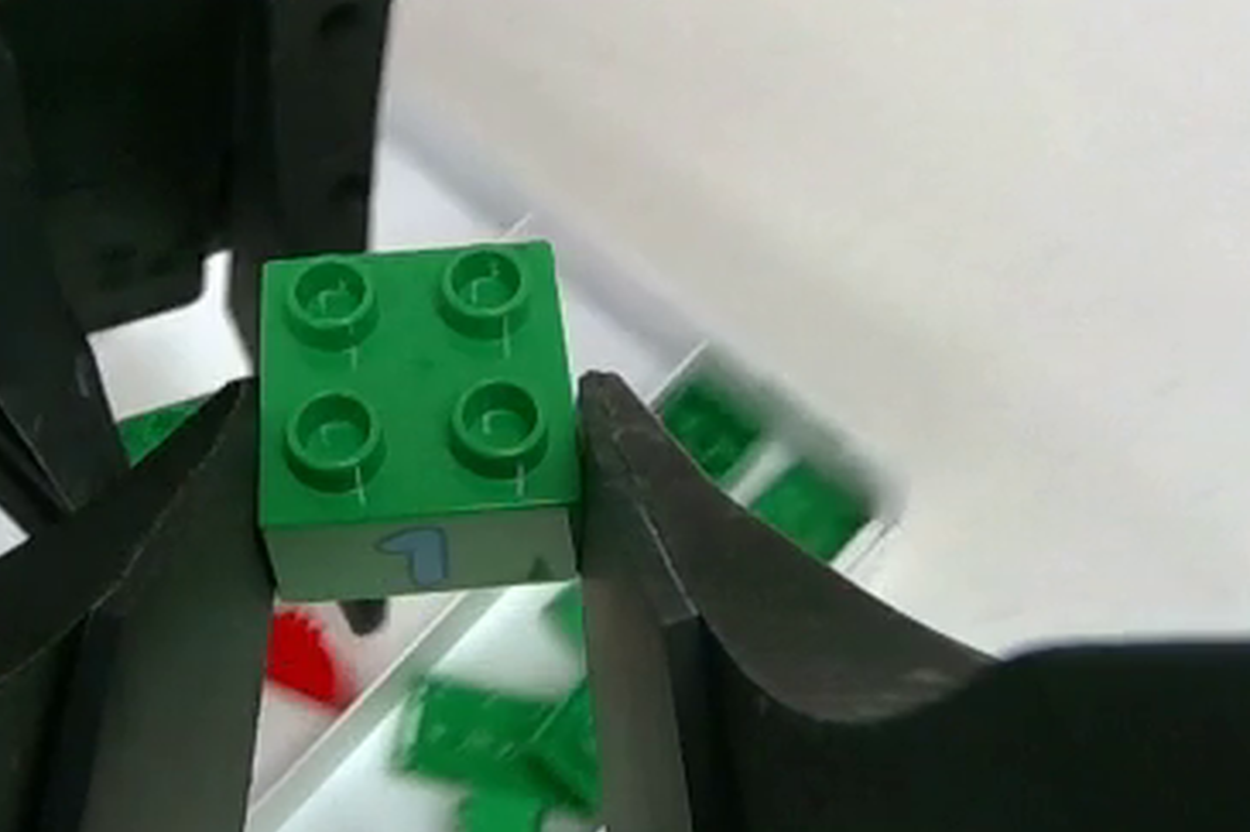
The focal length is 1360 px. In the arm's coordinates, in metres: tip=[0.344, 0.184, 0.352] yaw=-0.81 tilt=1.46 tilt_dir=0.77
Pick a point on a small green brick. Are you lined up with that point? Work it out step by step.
Small green brick: at (498, 823)
Spot straight below the gripper: (432, 406)
Error right in the image ≈ -0.014 m, after correcting for the viewing angle (in raw pixels, the point is right of the landing spot)
Error up in the image ≈ 0.007 m, after correcting for the viewing angle (in raw pixels, the point is below the landing spot)
Image right, in the arm's axes = (cos(yaw), sin(yaw)) = (cos(-0.81), sin(-0.81)) = (0.689, -0.724)
Image up, in the arm's axes = (-sin(yaw), cos(yaw)) = (0.724, 0.689)
Move = error right × image right + error up × image up = -0.014 × (0.689, -0.724) + 0.007 × (0.724, 0.689) = (-0.005, 0.015) m
Goal = tip + move = (0.344, 0.184) + (-0.005, 0.015) = (0.339, 0.199) m
Distance to move = √((-0.005)² + 0.015²) = 0.016 m
Lined up (within 0.02 m)? 0.016 < 0.02, so yes
